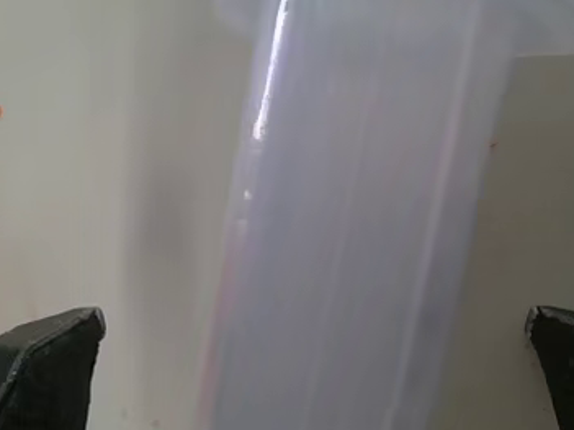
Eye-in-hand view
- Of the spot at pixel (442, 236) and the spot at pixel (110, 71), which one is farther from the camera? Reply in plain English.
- Of the spot at pixel (110, 71) and the spot at pixel (442, 236), the one sitting further away is the spot at pixel (110, 71).
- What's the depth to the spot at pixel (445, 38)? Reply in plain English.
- Measured from the camera, the spot at pixel (445, 38) is 9.1 cm away.
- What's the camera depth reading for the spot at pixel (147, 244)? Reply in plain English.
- In this image, the depth of the spot at pixel (147, 244) is roughly 13.1 cm.
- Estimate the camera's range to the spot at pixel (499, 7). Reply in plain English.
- The z-distance from the camera to the spot at pixel (499, 7) is 9.5 cm.
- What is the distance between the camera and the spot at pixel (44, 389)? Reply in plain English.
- The camera sees the spot at pixel (44, 389) at a depth of 7.4 cm.
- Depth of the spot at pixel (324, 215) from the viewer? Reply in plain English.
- The camera's distance to the spot at pixel (324, 215) comes out to 8.8 cm.
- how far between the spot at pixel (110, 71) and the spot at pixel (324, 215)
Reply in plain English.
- The straight-line distance between the spot at pixel (110, 71) and the spot at pixel (324, 215) is 7.4 cm.
